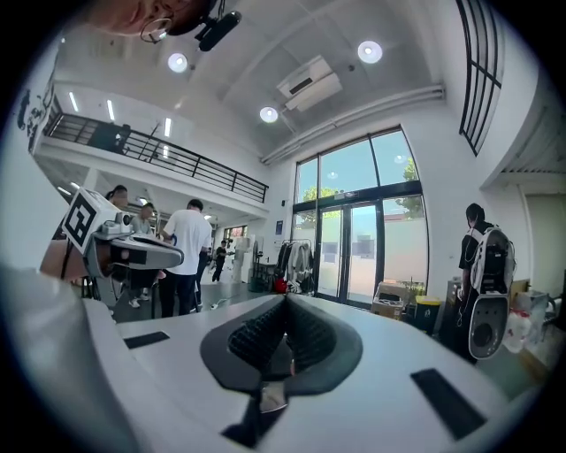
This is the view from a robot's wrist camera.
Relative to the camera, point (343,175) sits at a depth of 396.1 cm.
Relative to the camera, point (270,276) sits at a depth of 443.3 cm.
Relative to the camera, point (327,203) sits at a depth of 407.0 cm.
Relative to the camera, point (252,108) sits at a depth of 410.0 cm.
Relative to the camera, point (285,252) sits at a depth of 417.1 cm.
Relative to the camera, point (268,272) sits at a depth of 455.8 cm.
